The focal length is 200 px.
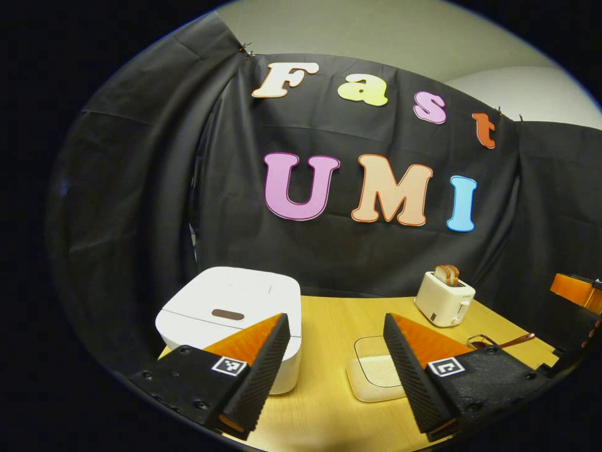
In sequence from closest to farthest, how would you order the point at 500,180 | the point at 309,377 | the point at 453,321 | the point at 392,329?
the point at 392,329 → the point at 309,377 → the point at 453,321 → the point at 500,180

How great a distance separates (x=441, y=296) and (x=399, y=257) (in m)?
0.304

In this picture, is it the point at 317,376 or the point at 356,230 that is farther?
the point at 356,230

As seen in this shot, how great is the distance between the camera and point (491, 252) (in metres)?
0.590

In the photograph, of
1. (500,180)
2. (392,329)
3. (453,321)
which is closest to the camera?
(392,329)

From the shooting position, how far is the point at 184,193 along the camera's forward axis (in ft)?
2.161

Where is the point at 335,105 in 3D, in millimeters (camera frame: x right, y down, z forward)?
(113, -559, 676)

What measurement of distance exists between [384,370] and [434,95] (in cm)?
120.5

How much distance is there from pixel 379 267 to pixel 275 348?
29.93 inches

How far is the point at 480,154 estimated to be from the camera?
22.94 inches

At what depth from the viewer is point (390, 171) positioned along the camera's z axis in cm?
68.5

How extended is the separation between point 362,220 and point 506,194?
729mm

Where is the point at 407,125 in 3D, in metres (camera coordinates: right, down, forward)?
(0.424, -0.491, 0.655)

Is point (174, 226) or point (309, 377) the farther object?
point (174, 226)

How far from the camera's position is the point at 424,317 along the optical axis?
53.1cm

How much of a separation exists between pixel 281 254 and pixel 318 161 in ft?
1.426

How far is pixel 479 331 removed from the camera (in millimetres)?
377

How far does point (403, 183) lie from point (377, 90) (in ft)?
1.624

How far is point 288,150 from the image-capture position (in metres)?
0.745

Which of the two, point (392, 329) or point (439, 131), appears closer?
point (392, 329)

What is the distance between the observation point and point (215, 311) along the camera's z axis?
10.72 inches

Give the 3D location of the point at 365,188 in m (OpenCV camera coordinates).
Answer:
(0.239, -0.161, 0.710)

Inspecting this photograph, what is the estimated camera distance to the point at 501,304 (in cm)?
51.0
